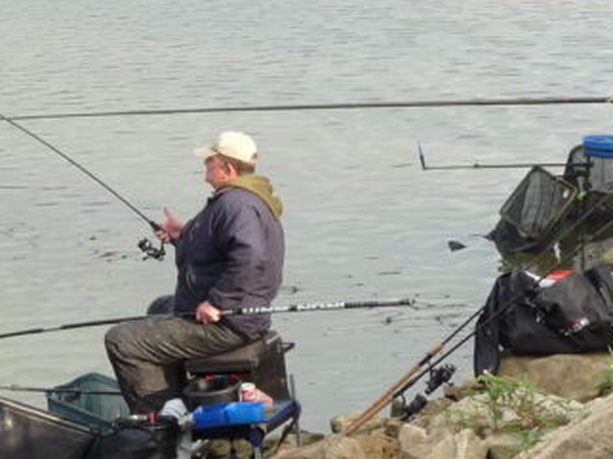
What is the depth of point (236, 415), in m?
13.956
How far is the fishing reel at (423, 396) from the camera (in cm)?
1515.6
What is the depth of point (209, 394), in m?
14.214
